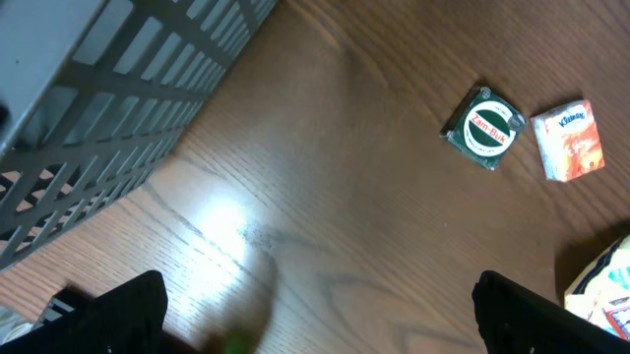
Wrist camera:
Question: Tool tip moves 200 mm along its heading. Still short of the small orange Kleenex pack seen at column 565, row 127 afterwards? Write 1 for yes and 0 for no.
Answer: 1

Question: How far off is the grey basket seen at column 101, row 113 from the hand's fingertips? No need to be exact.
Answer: 125 mm

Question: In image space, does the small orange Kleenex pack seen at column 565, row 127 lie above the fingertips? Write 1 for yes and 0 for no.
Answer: 1

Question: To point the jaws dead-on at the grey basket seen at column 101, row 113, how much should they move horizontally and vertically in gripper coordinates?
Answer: left by 97 mm, up by 35 mm

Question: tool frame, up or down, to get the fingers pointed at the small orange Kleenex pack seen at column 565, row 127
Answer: down

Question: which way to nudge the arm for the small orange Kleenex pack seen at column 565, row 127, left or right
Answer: right

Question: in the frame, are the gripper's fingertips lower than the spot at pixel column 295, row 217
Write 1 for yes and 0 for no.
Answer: 1

